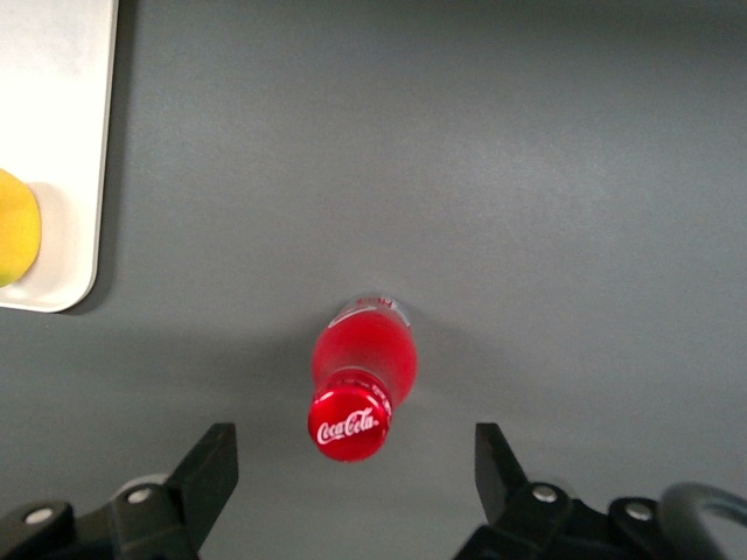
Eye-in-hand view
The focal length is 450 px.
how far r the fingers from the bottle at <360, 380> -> 0.9 inches.
